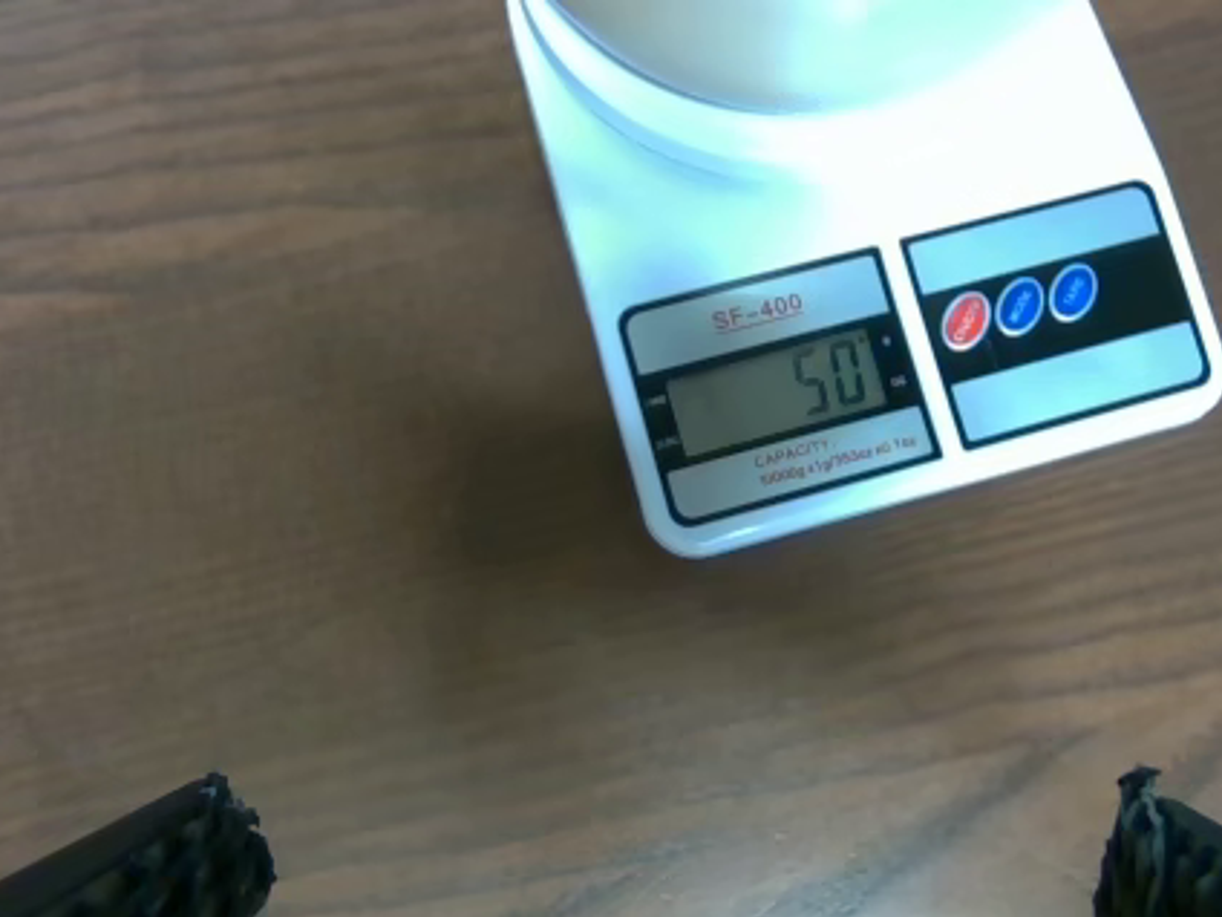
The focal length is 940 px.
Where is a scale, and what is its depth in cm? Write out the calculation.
Position in the image: (897, 301)
Endpoints: (583, 286), (1144, 132)
Size in the image = √((1144 − 583)² + (286 − 132)²) = 582 px
Actual size ≈ 14.9 cm
Depth = focal length × actual size ÷ size in the image = 940 × 14.9 ÷ 582 = 24.1 cm
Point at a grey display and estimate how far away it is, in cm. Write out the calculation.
Position in the image: (808, 384)
Endpoints: (675, 419), (876, 366)
Size in the image = √((876 − 675)² + (419 − 366)²) = 208 px
Actual size ≈ 5.1 cm
Depth = focal length × actual size ÷ size in the image = 940 × 5.1 ÷ 208 = 23.0 cm
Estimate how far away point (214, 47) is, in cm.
26.6
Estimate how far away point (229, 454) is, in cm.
23.9
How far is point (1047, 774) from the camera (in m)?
0.224
